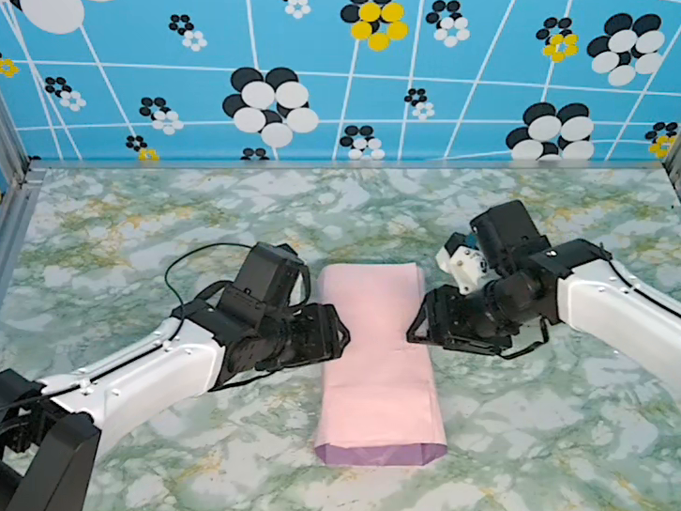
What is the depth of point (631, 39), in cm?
107.4
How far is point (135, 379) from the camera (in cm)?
54.5
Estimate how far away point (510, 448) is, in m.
0.905
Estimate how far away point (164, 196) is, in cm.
118.5
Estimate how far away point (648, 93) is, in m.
1.155
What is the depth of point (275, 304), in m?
0.729
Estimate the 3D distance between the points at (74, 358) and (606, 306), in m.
0.719
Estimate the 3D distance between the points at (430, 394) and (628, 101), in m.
0.653
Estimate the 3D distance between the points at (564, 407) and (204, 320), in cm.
55.6
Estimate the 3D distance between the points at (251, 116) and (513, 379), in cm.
60.3
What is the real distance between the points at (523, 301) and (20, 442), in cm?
47.4
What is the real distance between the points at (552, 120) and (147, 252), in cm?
72.4
